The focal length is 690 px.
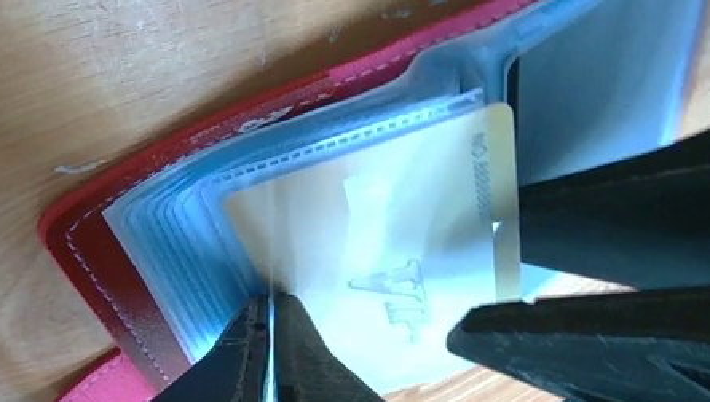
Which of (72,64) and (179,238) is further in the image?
(179,238)

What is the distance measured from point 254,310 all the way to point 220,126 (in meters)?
0.035

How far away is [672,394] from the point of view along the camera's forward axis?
134 millimetres

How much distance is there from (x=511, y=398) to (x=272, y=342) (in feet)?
0.616

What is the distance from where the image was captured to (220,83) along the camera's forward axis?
120mm

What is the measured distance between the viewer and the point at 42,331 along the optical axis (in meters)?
0.125

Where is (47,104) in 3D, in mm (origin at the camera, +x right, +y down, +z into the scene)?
(-48, -15, 102)

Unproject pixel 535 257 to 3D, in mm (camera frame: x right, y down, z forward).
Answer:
(40, 13, 159)

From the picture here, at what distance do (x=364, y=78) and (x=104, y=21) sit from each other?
0.048 m

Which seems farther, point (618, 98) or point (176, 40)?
point (618, 98)

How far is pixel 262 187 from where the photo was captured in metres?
0.126

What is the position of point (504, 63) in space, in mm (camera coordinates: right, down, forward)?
(28, -26, 137)

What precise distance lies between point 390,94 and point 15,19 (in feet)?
0.209

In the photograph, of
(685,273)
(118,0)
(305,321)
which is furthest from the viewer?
(685,273)

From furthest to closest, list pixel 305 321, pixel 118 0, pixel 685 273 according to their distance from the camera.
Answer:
pixel 685 273
pixel 305 321
pixel 118 0

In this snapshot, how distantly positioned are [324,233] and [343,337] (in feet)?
0.108

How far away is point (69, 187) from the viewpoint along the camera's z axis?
113 mm

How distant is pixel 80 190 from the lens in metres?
0.113

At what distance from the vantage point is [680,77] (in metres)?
0.181

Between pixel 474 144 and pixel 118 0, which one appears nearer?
pixel 118 0

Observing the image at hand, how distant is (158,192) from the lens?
118mm

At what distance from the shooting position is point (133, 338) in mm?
133
